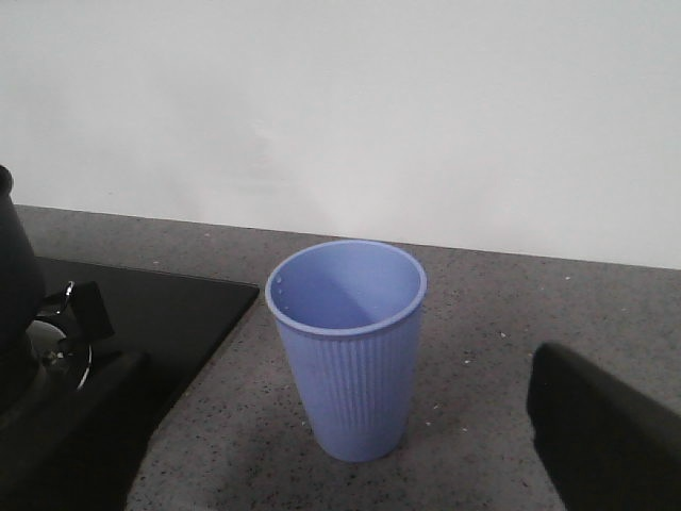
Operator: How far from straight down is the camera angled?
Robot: 58 degrees
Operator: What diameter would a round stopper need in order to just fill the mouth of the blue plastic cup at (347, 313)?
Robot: 3.0 inches
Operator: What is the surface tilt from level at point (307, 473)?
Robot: 0 degrees
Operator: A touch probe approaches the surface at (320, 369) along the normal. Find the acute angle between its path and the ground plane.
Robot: 6 degrees
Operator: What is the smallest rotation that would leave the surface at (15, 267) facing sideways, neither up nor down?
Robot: 4 degrees
